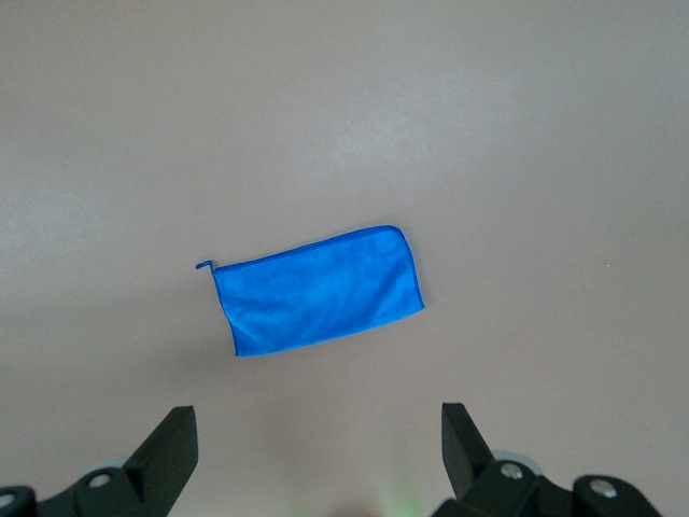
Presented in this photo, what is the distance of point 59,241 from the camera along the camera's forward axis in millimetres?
625

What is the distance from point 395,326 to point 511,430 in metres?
0.258

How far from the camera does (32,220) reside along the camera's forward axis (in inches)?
24.41

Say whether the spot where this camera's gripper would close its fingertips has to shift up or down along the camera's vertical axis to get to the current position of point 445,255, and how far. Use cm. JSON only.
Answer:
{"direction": "up", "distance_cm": 6.6}

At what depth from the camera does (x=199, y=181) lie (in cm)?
61.4

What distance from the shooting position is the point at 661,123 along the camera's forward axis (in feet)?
1.974

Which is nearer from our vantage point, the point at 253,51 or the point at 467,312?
the point at 253,51

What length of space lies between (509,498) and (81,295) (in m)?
0.704

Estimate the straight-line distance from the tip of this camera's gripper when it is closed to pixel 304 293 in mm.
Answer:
480

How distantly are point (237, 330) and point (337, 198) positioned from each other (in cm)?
25.5

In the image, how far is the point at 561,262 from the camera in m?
0.632

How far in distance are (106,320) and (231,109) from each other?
378mm

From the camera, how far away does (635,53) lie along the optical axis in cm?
58.7

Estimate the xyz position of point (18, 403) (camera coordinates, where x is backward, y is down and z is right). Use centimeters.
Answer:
(-66.3, 23.0, -52.8)

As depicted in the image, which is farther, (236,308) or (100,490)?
(236,308)

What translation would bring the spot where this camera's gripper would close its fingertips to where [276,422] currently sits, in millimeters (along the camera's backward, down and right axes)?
(-507, 203, -104)

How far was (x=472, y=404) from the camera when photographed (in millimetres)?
665

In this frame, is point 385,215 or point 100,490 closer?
point 100,490

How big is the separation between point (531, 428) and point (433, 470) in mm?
173

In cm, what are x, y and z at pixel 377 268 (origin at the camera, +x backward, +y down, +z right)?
(-63.6, 1.3, 4.6)

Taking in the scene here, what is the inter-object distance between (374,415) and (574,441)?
330 millimetres

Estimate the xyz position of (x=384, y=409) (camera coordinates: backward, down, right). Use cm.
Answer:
(-66.7, 24.0, 6.0)

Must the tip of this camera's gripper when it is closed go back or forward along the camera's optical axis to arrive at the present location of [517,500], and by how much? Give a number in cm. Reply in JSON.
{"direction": "back", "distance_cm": 6.9}

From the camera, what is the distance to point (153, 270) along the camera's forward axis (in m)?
0.633

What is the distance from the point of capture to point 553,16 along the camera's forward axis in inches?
22.81
